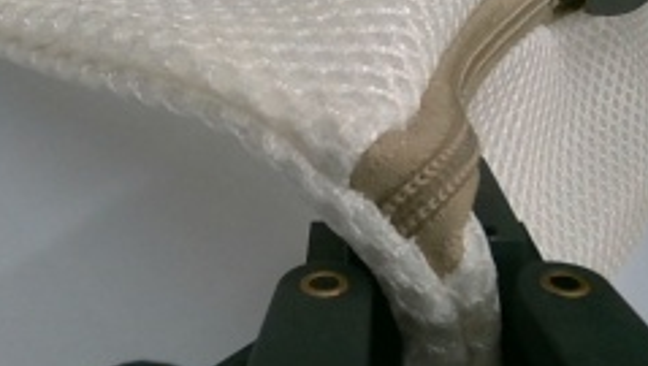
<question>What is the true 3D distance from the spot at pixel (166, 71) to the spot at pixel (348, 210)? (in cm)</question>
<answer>~3.1 cm.</answer>
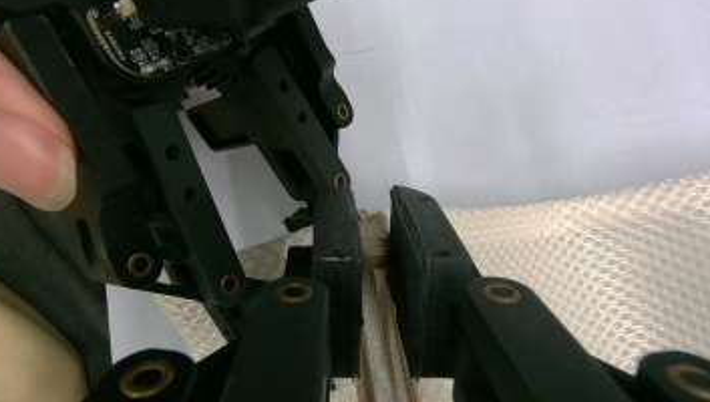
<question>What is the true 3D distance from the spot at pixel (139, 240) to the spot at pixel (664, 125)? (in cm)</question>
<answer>~20.6 cm.</answer>
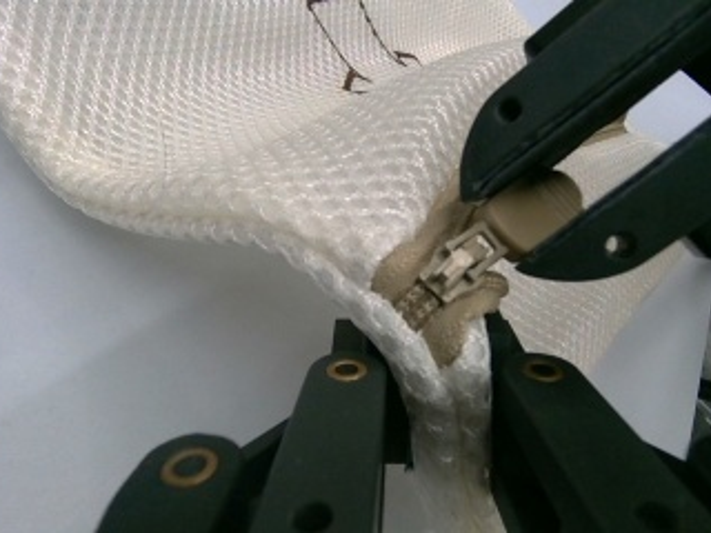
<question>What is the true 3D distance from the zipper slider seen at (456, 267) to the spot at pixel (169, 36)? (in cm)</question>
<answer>~11.7 cm.</answer>
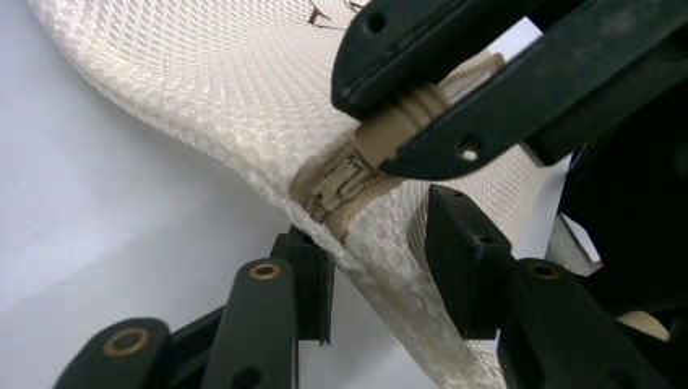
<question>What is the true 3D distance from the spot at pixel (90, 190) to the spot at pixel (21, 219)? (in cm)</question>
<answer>~1.5 cm.</answer>
